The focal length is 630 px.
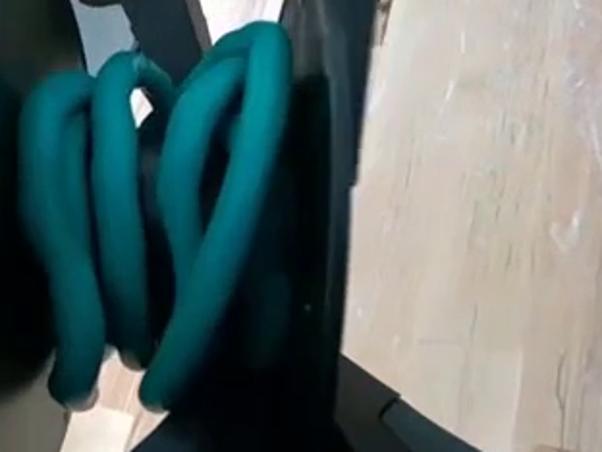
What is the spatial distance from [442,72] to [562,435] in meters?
0.18

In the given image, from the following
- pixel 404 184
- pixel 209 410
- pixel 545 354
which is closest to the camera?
pixel 209 410

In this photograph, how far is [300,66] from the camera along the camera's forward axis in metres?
0.08

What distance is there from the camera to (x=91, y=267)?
80 millimetres

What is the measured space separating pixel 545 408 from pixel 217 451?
20.6 centimetres

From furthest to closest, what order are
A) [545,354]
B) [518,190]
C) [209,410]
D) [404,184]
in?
[404,184] → [518,190] → [545,354] → [209,410]

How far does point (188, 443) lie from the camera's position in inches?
2.42

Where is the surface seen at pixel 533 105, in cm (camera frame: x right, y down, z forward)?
(10.1, -5.3, 29.7)

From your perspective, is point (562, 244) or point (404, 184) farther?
point (404, 184)

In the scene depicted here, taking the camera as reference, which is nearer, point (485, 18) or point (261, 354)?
point (261, 354)

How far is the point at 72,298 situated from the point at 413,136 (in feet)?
0.85

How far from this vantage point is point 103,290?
0.265 feet

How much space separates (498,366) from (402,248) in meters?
0.07

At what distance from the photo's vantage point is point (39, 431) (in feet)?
0.29

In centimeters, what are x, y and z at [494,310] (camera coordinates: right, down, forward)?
(7.5, 3.4, 26.2)

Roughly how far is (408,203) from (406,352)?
71 mm

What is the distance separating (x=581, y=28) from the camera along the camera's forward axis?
12.01 inches

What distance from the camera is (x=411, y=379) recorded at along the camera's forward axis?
0.26m

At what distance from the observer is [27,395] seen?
0.280ft

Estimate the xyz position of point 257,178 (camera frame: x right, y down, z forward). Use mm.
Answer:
(-6, -6, 76)

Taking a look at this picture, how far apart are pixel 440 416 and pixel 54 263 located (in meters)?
0.20

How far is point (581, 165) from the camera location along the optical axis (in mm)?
275

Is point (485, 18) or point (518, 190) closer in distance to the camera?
point (518, 190)
